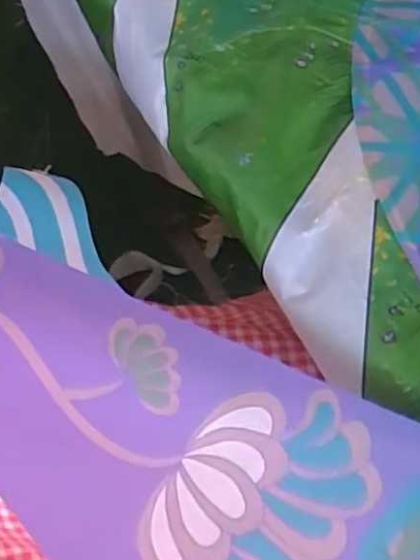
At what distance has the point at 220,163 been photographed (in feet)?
1.097

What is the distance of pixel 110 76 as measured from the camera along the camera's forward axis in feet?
2.100

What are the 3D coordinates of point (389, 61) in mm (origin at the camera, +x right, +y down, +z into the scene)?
(107, -130, 336)

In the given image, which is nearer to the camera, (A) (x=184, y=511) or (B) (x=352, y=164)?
(A) (x=184, y=511)

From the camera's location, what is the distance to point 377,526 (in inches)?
9.79

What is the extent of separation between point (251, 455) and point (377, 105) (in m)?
0.198

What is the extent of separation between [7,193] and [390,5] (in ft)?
0.834

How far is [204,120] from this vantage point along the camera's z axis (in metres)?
0.351

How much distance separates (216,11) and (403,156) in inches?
6.13

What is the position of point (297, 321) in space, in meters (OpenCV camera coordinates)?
(0.044, 0.020, 0.299)

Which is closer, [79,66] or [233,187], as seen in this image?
[233,187]

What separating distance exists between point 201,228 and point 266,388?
2.690 feet

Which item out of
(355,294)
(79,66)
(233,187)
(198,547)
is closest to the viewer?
(198,547)

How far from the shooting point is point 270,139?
0.325 m

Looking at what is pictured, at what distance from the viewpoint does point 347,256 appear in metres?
0.297

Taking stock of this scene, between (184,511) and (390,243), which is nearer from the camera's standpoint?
(184,511)

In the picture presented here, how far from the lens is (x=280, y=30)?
34.7cm

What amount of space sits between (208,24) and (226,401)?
0.764 feet

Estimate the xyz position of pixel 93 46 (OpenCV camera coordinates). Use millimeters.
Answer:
(-119, -241, 610)

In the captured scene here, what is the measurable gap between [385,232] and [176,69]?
167 mm

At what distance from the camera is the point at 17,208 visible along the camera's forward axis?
0.318 m

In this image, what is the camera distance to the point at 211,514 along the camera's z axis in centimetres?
26.1

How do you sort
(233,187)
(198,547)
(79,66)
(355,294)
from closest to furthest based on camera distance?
(198,547), (355,294), (233,187), (79,66)
